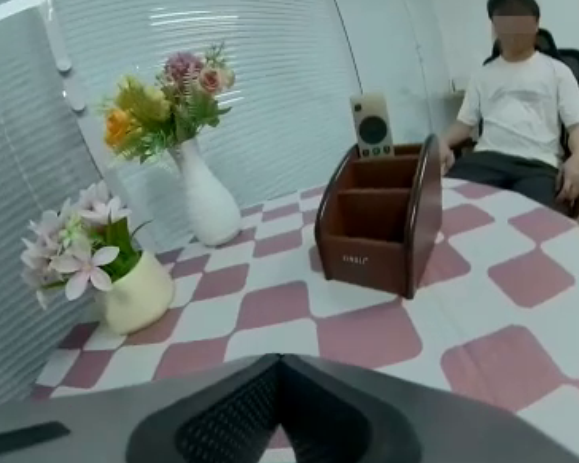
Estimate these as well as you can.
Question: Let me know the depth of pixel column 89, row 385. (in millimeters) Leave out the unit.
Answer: 213

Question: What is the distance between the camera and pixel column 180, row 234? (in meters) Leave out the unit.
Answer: 0.585

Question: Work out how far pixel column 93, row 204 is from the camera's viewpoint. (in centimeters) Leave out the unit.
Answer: 27.0

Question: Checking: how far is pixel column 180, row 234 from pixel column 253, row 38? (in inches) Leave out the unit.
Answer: 25.1

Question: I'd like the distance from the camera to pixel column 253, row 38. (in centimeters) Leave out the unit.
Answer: 63.3

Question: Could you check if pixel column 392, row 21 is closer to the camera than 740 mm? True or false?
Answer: false

